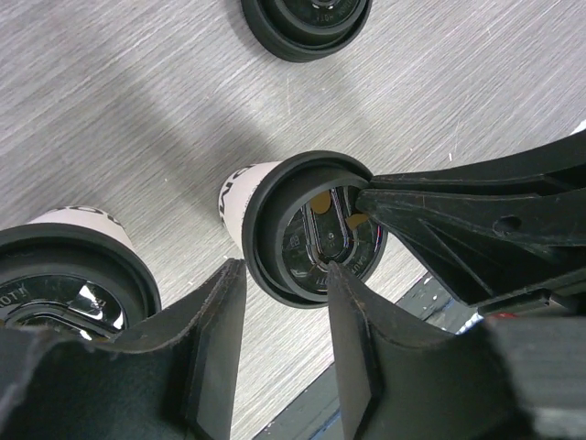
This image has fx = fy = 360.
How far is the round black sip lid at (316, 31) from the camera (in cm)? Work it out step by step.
Real span: about 7.6 cm
Opposite edges: (252, 31), (359, 31)
Span in pixels = 359 - 252 = 107 px
Depth = focal length * real span / span in pixels = 360 * 7.6 / 107 = 25.6 cm
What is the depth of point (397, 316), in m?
0.086
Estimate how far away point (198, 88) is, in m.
0.257
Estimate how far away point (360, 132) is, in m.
0.321
